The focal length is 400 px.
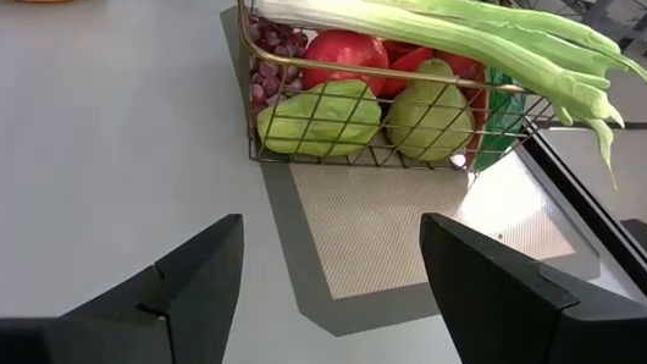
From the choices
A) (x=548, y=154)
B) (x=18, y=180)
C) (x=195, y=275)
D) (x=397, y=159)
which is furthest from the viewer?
(x=548, y=154)

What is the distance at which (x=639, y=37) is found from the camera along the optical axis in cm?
290.8

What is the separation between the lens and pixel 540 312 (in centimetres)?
6.6

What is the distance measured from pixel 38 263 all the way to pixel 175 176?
105mm

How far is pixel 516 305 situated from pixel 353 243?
0.24 m

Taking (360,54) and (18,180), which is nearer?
(18,180)

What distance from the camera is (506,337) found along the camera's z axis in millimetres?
75

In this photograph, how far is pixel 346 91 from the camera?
0.949 feet

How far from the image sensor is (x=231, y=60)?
415mm

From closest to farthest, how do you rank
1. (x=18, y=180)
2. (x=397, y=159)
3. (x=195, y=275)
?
(x=195, y=275) → (x=18, y=180) → (x=397, y=159)

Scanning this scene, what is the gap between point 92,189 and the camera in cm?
27.5

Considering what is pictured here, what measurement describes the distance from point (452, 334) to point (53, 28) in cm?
44.4

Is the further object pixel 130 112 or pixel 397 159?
pixel 397 159

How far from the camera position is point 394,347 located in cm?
26.5

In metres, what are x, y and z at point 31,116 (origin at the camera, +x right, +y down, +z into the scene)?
(-0.231, -0.051, 0.300)

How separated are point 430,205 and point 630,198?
2.05 metres

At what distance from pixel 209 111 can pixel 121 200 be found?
4.69 inches

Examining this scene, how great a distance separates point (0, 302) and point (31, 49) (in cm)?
24.6

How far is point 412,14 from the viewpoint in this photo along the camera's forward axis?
313 millimetres

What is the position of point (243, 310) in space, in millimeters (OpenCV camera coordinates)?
(-51, 81, 252)

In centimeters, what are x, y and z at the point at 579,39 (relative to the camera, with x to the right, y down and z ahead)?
(19.4, -10.8, 30.3)

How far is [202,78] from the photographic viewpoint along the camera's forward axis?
1.260 feet

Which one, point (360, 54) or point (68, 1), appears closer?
point (360, 54)
